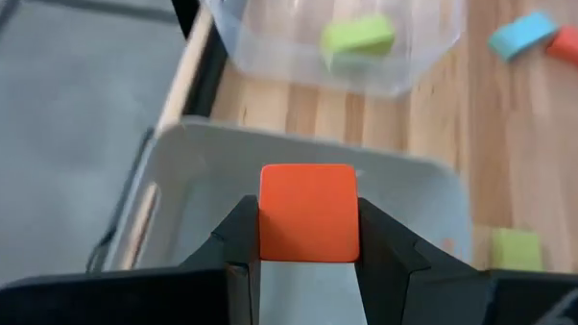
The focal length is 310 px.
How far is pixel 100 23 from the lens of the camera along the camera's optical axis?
1373 mm

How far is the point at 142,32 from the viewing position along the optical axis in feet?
4.47

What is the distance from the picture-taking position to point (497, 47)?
31.7 centimetres

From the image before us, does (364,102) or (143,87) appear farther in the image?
(143,87)

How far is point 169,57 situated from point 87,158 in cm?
52.5

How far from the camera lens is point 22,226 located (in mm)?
1059

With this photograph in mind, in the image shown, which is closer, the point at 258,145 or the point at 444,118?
the point at 258,145

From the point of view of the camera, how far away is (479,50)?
0.32 metres

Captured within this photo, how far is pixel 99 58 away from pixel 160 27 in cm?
29.2

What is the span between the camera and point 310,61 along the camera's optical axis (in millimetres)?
265

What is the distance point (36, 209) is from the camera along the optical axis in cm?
108.2

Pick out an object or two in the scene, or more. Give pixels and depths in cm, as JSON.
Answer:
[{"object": "red-orange block", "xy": [306, 212], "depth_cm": 9.3}]

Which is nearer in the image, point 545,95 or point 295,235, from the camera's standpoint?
point 295,235

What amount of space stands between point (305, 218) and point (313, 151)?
11.0 cm

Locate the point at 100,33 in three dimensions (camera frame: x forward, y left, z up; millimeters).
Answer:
(1356, 835, 571)

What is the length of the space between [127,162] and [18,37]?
80.8 cm

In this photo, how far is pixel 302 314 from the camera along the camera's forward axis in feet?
0.74

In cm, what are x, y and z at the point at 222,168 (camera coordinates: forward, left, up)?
(25.2, 5.4, -0.5)
